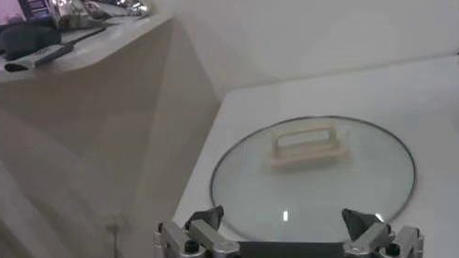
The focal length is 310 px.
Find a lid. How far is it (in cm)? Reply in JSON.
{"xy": [314, 166], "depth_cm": 43.6}
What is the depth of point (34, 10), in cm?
63.6
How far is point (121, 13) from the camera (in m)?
0.599
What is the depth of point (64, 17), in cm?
60.4
